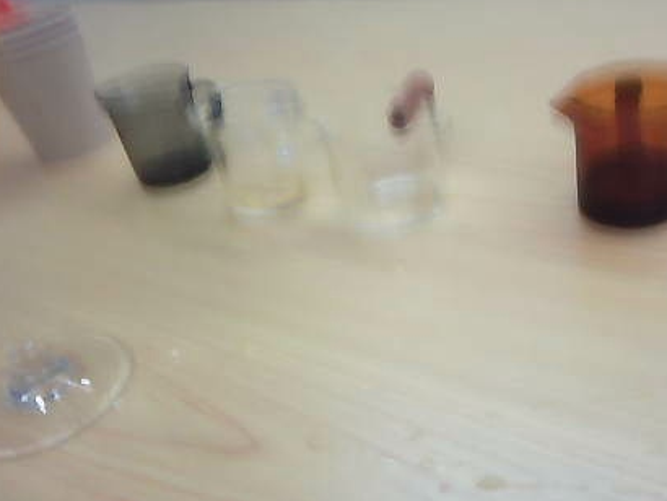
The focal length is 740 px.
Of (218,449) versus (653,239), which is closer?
(218,449)

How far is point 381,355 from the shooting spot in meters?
0.307

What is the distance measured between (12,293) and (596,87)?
32.2 centimetres

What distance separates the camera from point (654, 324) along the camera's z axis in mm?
287

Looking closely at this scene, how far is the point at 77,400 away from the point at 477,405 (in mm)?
170

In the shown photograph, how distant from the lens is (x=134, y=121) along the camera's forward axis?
457 mm

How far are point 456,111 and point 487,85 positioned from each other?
44mm

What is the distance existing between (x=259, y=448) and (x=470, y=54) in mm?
397

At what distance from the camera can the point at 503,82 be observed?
0.519 metres

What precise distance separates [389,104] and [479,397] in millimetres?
299

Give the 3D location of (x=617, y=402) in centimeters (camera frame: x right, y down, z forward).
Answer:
(10.2, 5.5, 25.9)

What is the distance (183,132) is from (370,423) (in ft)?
0.858

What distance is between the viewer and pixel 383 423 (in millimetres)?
275

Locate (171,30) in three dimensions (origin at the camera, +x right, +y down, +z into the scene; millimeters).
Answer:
(-170, -233, 808)

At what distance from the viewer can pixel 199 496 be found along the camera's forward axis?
267 millimetres

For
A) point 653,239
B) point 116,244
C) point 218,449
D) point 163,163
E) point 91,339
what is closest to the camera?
point 218,449

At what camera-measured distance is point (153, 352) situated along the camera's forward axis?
1.127ft

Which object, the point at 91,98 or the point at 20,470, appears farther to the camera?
the point at 91,98

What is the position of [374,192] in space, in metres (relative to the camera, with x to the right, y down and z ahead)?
(0.024, -0.033, 0.424)

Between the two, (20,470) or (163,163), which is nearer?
(20,470)

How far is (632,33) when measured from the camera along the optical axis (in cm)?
54.5

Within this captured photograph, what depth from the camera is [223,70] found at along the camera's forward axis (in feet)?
2.177

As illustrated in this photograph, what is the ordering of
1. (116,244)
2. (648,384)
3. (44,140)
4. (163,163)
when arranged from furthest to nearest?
1. (44,140)
2. (163,163)
3. (116,244)
4. (648,384)
